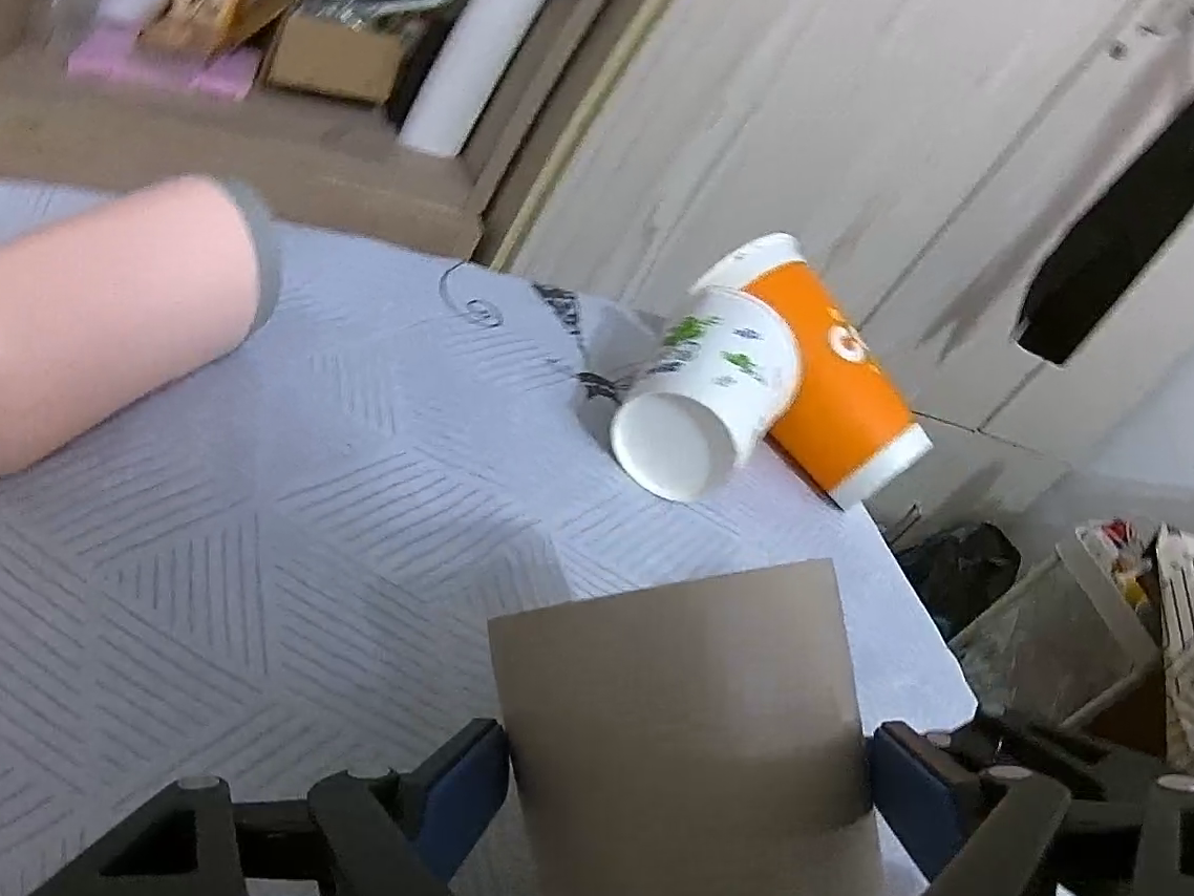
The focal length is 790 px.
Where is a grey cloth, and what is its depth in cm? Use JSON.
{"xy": [255, 581], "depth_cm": 19.1}
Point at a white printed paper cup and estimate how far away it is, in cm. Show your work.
Position in the image: (722, 378)
Endpoints: (656, 358), (761, 438)
Apparent size = √((761 − 656)² + (438 − 358)²) = 132 px
Real size ≈ 5.2 cm
Depth = focal length × real size / apparent size = 790 × 5.2 / 132 = 31.1 cm
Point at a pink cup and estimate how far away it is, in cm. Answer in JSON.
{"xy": [34, 340], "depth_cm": 13.7}
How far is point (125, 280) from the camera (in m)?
0.159
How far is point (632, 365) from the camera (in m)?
0.376
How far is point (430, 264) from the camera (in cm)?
33.3
